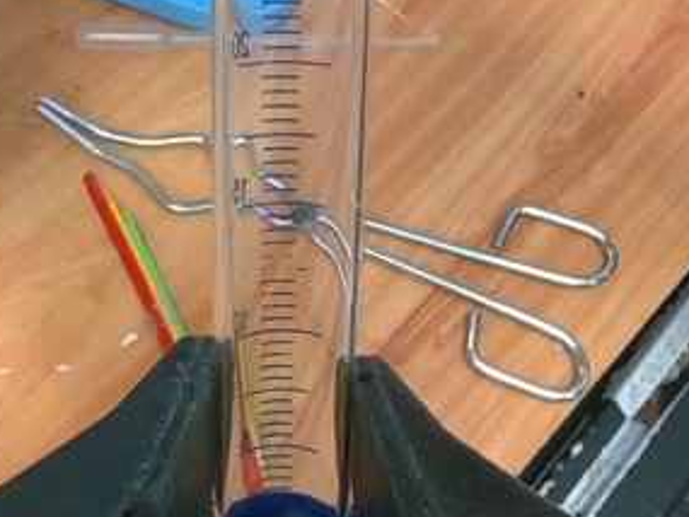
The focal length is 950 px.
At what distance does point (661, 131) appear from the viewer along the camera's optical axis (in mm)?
417

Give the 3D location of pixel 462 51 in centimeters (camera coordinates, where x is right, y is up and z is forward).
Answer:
(5.2, 9.1, 41.9)

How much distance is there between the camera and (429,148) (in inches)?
15.65

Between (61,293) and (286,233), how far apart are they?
0.239m

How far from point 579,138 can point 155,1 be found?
0.621 ft

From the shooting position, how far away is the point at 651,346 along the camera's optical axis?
378mm

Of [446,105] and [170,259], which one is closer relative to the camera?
[170,259]

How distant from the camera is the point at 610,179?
1.325ft

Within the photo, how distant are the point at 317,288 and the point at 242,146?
2.3cm

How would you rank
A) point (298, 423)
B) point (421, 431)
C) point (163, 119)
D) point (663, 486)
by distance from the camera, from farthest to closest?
point (163, 119) → point (663, 486) → point (298, 423) → point (421, 431)

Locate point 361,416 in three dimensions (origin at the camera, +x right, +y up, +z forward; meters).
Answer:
(0.002, -0.020, 0.121)

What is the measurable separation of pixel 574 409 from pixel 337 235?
0.833 ft

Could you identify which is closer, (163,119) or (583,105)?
(163,119)

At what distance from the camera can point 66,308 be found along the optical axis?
1.143 ft

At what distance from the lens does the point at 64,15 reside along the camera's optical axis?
1.307 ft

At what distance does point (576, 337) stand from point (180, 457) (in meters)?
0.291

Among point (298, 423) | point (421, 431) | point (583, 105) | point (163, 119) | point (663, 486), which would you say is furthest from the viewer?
point (583, 105)

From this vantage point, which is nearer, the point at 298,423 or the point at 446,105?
the point at 298,423

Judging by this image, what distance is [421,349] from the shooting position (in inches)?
14.26

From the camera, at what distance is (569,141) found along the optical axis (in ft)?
1.341

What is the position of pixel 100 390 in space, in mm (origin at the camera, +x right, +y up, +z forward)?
(-89, -48, 338)

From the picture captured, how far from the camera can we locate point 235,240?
0.134 metres

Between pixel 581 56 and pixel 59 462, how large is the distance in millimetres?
375
